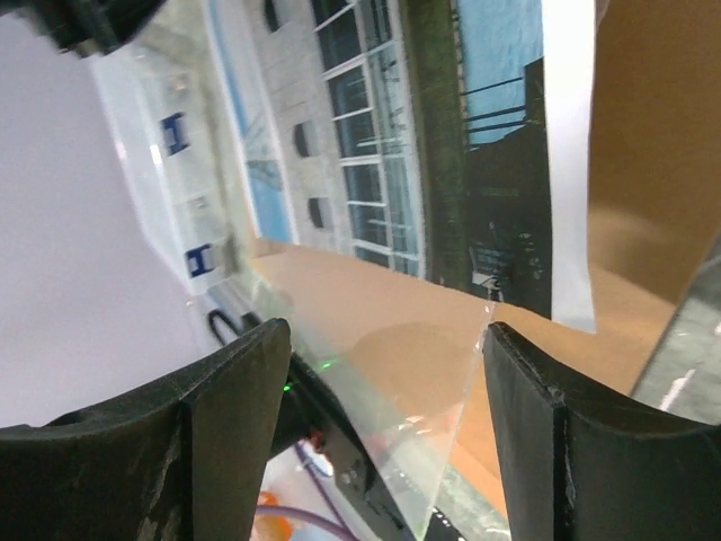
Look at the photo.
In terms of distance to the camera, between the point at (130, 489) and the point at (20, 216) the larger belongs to the point at (20, 216).
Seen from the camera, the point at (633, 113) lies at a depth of 131 millimetres.
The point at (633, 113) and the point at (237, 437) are 133 millimetres apart.
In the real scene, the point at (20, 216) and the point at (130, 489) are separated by 546 millimetres, point to point.
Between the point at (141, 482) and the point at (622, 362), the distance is 156 millimetres.
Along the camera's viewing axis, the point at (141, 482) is 69 millimetres out.
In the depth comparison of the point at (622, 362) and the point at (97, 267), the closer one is the point at (622, 362).
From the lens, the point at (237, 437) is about 106 millimetres away.
